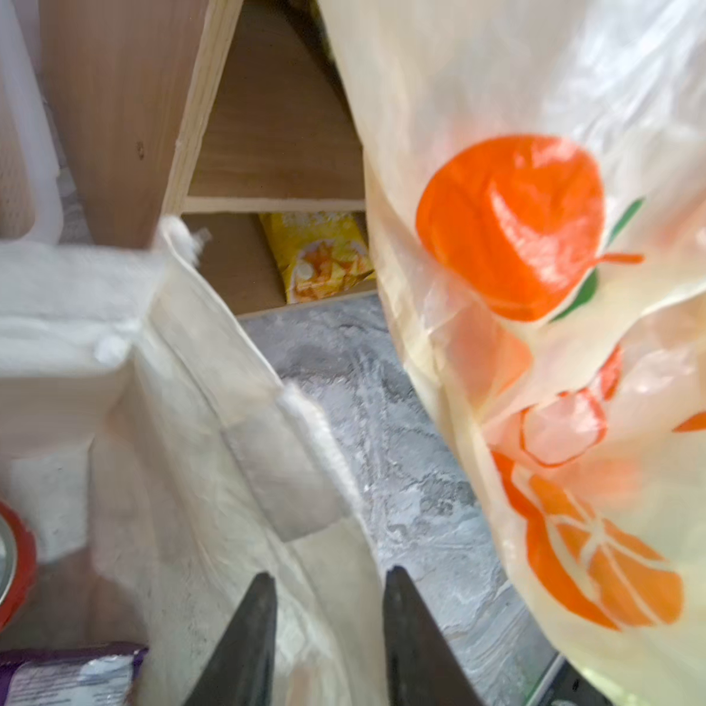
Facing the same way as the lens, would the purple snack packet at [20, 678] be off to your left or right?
Left.
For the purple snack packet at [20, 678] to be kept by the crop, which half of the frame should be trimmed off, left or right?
Right.
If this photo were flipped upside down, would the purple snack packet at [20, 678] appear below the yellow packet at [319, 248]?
No.
